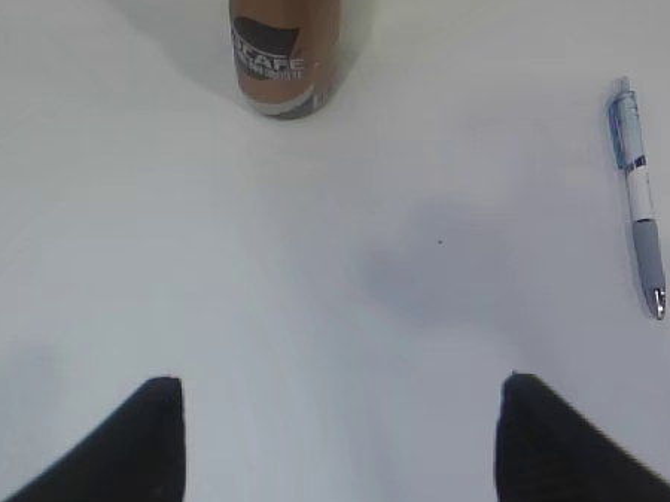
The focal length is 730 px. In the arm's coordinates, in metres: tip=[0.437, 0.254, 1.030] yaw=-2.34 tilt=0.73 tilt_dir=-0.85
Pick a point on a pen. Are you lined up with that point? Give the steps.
Pen: pixel (623, 109)
Where the gripper would land if it went straight down: (299, 482)
Gap right in the image ≈ 0.187 m
Gap up in the image ≈ 0.210 m
Image right, in the arm's axes = (cos(yaw), sin(yaw)) = (cos(-2.34), sin(-2.34)) = (-0.696, -0.718)
Image up, in the arm's axes = (-sin(yaw), cos(yaw)) = (0.718, -0.696)
Move = gap right · image right + gap up · image up = 0.187 · (-0.696, -0.718) + 0.210 · (0.718, -0.696) = (0.021, -0.280) m
New position = tip + move = (0.437, 0.254) + (0.021, -0.280) = (0.458, -0.026) m
Length of the move = √(0.021² + (-0.280)²) = 0.281 m
Lined up (within 0.02 m)? 0.281 ≥ 0.02, so no
